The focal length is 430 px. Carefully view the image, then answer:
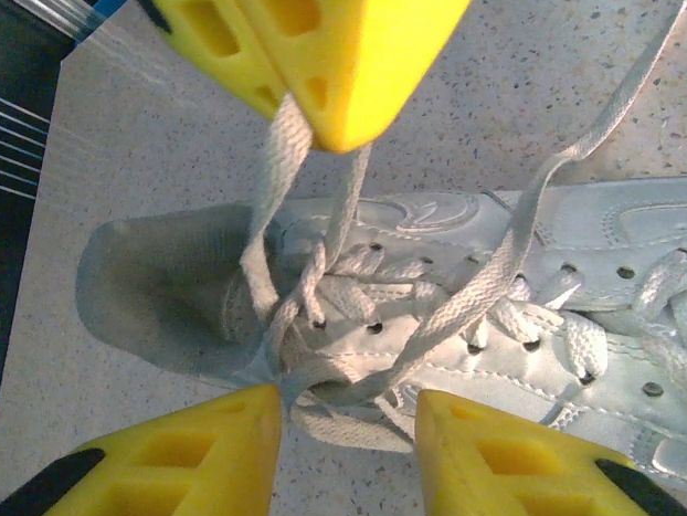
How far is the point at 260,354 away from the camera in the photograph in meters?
0.127

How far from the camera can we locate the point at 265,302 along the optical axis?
107 mm

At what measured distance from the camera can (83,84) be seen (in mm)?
513

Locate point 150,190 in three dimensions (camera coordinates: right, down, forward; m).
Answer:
(-0.164, -0.057, 0.363)

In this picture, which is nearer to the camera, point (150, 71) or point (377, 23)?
point (377, 23)

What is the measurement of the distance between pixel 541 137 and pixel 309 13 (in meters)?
0.166

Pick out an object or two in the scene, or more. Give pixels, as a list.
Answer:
- free strand [519,234]

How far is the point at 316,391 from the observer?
10.9 cm

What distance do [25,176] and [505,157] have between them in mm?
537

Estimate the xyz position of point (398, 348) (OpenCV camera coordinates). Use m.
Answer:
(0.014, 0.023, 0.111)

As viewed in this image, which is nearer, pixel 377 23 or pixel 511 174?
pixel 377 23

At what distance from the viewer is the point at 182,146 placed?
0.356 metres

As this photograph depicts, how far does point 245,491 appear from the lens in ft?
0.240

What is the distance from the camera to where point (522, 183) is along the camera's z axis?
7.66 inches

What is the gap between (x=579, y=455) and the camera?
0.065 m

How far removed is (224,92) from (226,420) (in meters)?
0.322

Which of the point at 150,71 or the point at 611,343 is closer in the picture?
the point at 611,343

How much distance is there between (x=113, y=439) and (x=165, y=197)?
31.1cm
